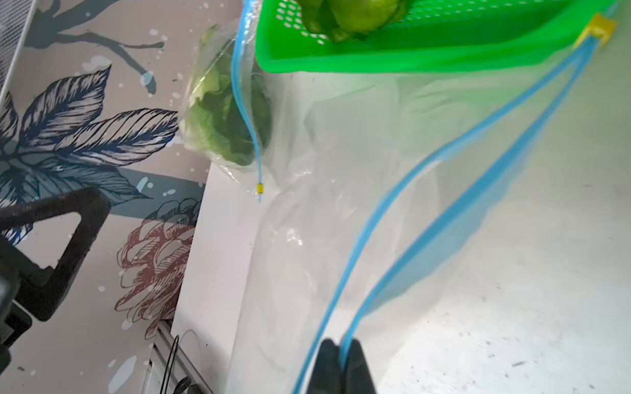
The real-world distance between the spot at (85,205) and the spot at (227,369) is approximately 39.7 cm.
In the real scene, the spot at (231,213) and the spot at (307,365) are separated by 28.0 cm, point to point.
The spot at (227,369) lies at roughly 52.2 cm from the camera.
Checking the spot at (231,213) against the spot at (85,205), the farther from the camera turns out to be the spot at (231,213).
Between the spot at (121,62) and the spot at (307,365), the object deeper in the scene is the spot at (121,62).
The z-distance from the camera to the spot at (106,257) is 68.8 cm.
